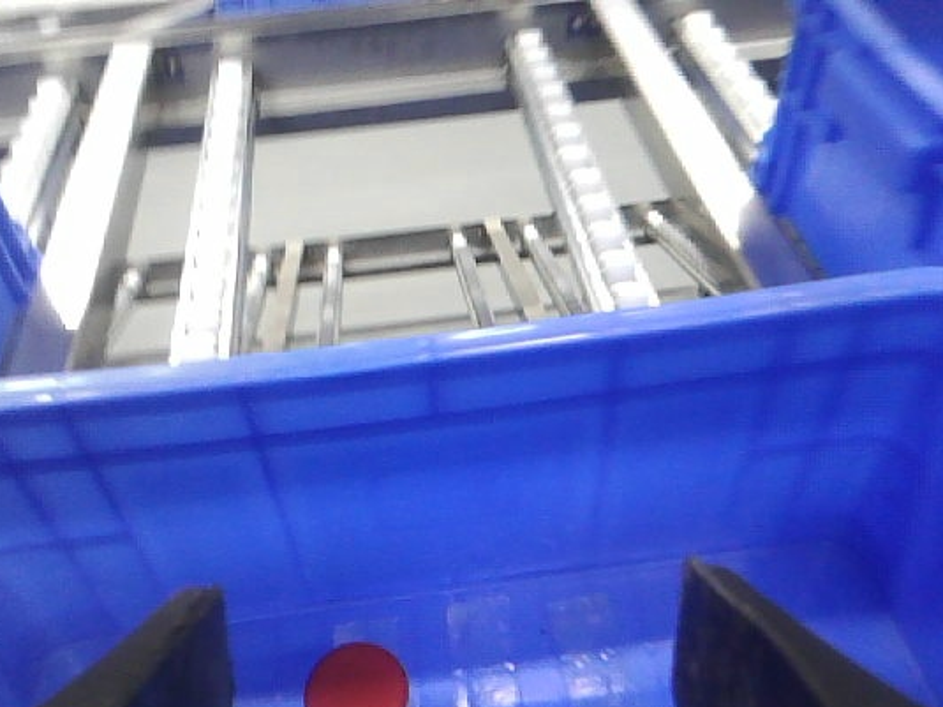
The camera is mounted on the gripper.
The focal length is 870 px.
Work out how far the gripper fingertips are from the red button at [358, 686]. (in cm) Answer in JSON.
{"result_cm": 22.4}
